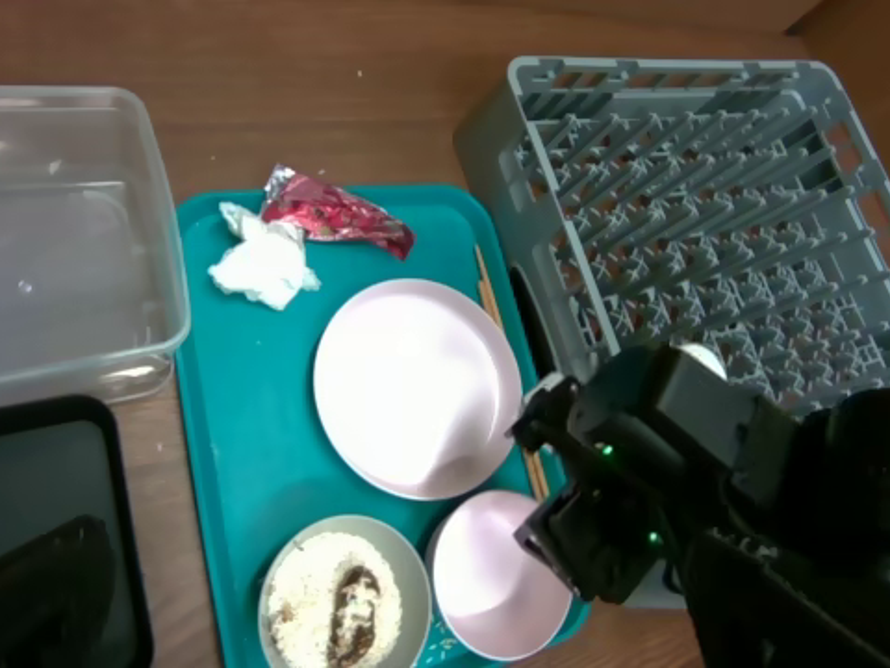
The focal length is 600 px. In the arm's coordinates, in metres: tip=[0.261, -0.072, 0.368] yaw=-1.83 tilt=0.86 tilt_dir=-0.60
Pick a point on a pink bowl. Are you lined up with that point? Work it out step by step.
Pink bowl: pixel (503, 600)
Going straight down, the gripper lands at: (210, 546)
Gap right in the image: about 0.226 m
Gap up in the image: about -0.037 m
Image right, in the arm's axes = (cos(yaw), sin(yaw)) = (cos(-1.83), sin(-1.83)) = (-0.256, -0.967)
Image up, in the arm's axes = (-sin(yaw), cos(yaw)) = (0.967, -0.256)
Move = gap right * image right + gap up * image up = 0.226 * (-0.256, -0.967) + (-0.037) * (0.967, -0.256) = (-0.094, -0.209) m
Target = tip + move = (0.261, -0.072) + (-0.094, -0.209) = (0.167, -0.281) m
Distance to move = sqrt((-0.094)^2 + (-0.209)^2) = 0.229 m
Lined up (within 0.02 m)? 0.229 >= 0.02, so no
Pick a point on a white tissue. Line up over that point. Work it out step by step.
White tissue: pixel (260, 269)
Going straight down, the gripper lands at: (210, 546)
Gap right in the image: about 0.014 m
Gap up in the image: about 0.205 m
Image right, in the arm's axes = (cos(yaw), sin(yaw)) = (cos(-1.83), sin(-1.83)) = (-0.256, -0.967)
Image up, in the arm's axes = (-sin(yaw), cos(yaw)) = (0.967, -0.256)
Move = gap right * image right + gap up * image up = 0.014 * (-0.256, -0.967) + 0.205 * (0.967, -0.256) = (0.195, -0.066) m
Target = tip + move = (0.261, -0.072) + (0.195, -0.066) = (0.456, -0.138) m
Distance to move = sqrt(0.195^2 + (-0.066)^2) = 0.206 m
Already lined up (within 0.02 m)? 0.206 >= 0.02, so no
